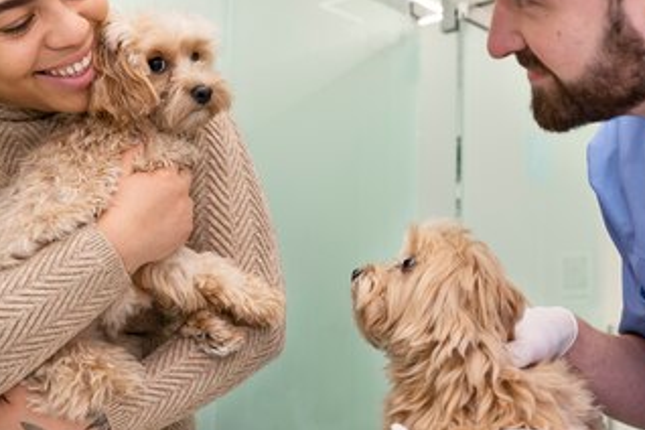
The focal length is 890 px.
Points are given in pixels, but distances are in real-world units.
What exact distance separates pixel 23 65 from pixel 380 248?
2444mm

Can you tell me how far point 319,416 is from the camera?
134 inches

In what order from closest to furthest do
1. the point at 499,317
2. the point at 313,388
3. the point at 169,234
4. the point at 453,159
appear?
the point at 499,317
the point at 169,234
the point at 313,388
the point at 453,159

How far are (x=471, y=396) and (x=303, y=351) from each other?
241 centimetres

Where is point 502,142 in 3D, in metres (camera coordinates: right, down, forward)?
(0.88, -0.35, 4.35)

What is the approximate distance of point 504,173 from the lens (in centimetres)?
435

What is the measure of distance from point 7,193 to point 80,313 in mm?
324

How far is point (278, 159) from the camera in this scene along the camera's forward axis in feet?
10.7

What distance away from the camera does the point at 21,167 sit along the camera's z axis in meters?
1.41

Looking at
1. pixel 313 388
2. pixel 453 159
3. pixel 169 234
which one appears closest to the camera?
pixel 169 234

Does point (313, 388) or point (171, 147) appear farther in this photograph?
point (313, 388)

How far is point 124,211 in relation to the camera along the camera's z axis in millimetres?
1246

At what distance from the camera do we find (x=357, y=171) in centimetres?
358

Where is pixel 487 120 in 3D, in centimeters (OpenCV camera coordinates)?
(79, -45, 427)

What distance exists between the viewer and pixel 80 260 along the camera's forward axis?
114cm

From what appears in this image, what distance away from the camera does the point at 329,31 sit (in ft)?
11.6

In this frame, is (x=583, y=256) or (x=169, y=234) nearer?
(x=169, y=234)

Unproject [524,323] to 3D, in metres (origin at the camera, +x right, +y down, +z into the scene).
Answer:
(0.26, 0.14, 1.13)

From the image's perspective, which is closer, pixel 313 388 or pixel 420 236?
pixel 420 236

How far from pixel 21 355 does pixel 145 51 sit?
62 cm

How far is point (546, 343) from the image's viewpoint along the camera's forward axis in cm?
113

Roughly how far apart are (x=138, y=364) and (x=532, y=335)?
61 centimetres

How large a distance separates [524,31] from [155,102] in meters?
0.64
